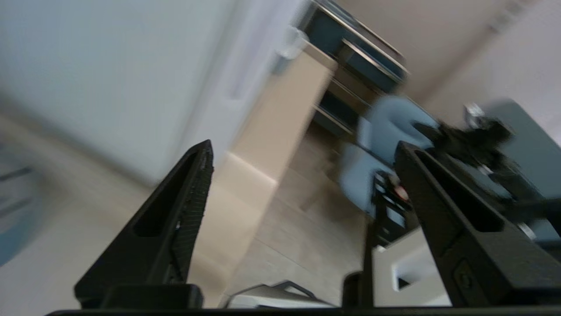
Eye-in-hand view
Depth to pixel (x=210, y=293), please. It's about 331 millimeters away.
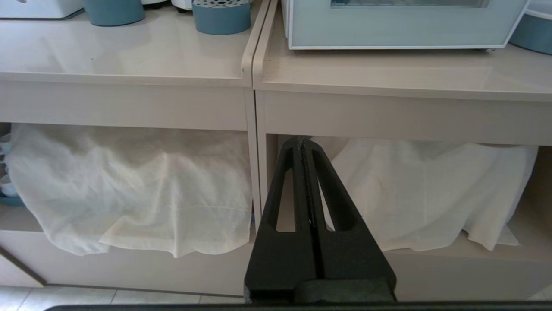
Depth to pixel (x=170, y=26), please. It's about 598 millimeters away.
